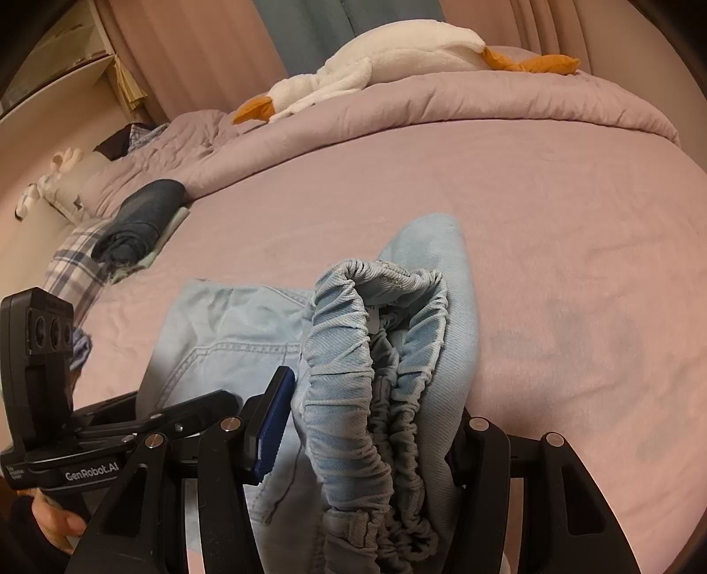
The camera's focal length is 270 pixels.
Operator: How far is point x=252, y=118 from point x=253, y=428, in centimetres? Roughly is fine.
Robot: 75 cm
Operator: is point x=253, y=428 more distant from the lens than point x=141, y=316
Robot: no
Operator: I'd like the distance from the camera to point x=178, y=114. In centimetres, please. Roughly is fine.
Robot: 89 cm
Operator: Give me the depth of point x=252, y=118. In centimetres, please. Roughly is fine.
Robot: 56 cm
Operator: Give me the depth of point x=404, y=363. In centimetres, please. Roughly is fine.
Robot: 9 cm
Operator: Point x=237, y=95 further away than point x=565, y=195?
Robot: yes
Operator: In the actual world, point x=404, y=363 is how far from point x=141, y=316, in centimetres? Roughly is fine.
Robot: 37 cm
